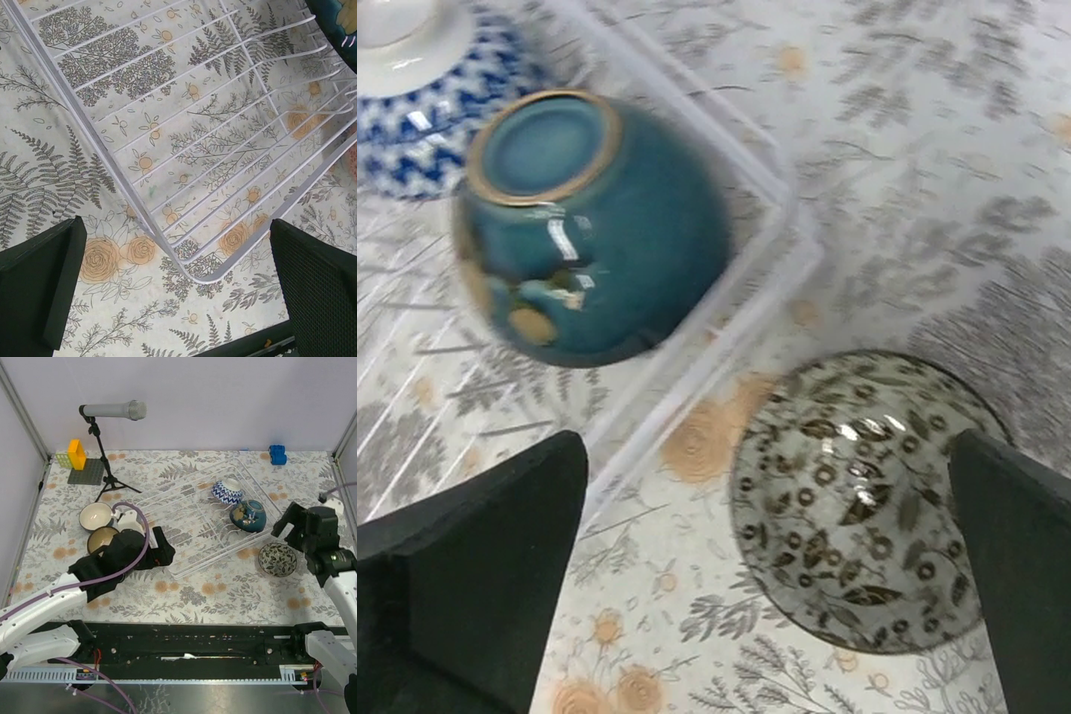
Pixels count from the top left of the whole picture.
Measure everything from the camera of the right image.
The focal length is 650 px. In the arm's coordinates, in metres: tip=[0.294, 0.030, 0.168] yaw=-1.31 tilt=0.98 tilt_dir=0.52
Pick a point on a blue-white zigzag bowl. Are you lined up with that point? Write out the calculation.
Blue-white zigzag bowl: pixel (417, 90)
Where the gripper would land if it went straight down: (863, 427)
Error right in the picture ≈ -0.188 m
Error up in the picture ≈ 0.146 m
Picture right, in the arm's axes = (cos(yaw), sin(yaw)) = (cos(-1.31), sin(-1.31)) = (0.258, -0.966)
Picture up, in the arm's axes = (-sin(yaw), cos(yaw)) = (0.966, 0.258)
Move = error right * picture right + error up * picture up = -0.188 * (0.258, -0.966) + 0.146 * (0.966, 0.258) = (0.093, 0.219) m
Goal = tip + move = (0.294, 0.030) + (0.093, 0.219) = (0.387, 0.249) m
Distance to move = sqrt(0.093^2 + 0.219^2) = 0.238 m
Lined up (within 0.02 m)? 0.238 >= 0.02, so no
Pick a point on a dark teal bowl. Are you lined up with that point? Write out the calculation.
Dark teal bowl: pixel (581, 224)
Where the gripper would land if it went straight down: (863, 427)
Error right in the picture ≈ -0.092 m
Error up in the picture ≈ 0.073 m
Picture right, in the arm's axes = (cos(yaw), sin(yaw)) = (cos(-1.31), sin(-1.31)) = (0.258, -0.966)
Picture up, in the arm's axes = (-sin(yaw), cos(yaw)) = (0.966, 0.258)
Move = error right * picture right + error up * picture up = -0.092 * (0.258, -0.966) + 0.073 * (0.966, 0.258) = (0.047, 0.108) m
Goal = tip + move = (0.294, 0.030) + (0.047, 0.108) = (0.341, 0.138) m
Distance to move = sqrt(0.047^2 + 0.108^2) = 0.118 m
Lined up (within 0.02 m)? 0.118 >= 0.02, so no
